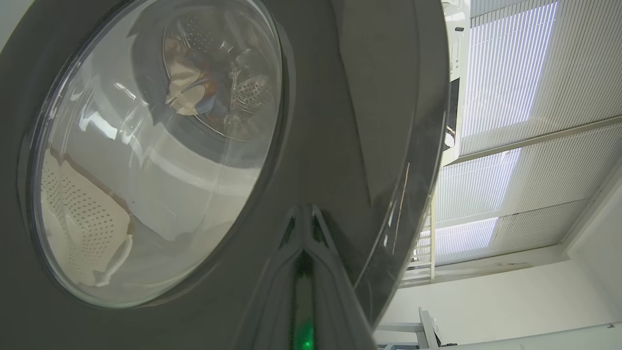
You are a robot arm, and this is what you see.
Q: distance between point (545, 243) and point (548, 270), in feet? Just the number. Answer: 0.9
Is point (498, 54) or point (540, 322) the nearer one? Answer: point (498, 54)
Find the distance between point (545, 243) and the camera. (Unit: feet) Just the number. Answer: 5.7
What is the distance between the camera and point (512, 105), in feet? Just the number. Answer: 4.0
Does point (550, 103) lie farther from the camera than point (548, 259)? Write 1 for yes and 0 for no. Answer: 0
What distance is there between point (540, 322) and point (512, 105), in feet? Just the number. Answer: 4.4
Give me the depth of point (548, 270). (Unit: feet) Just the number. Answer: 5.1
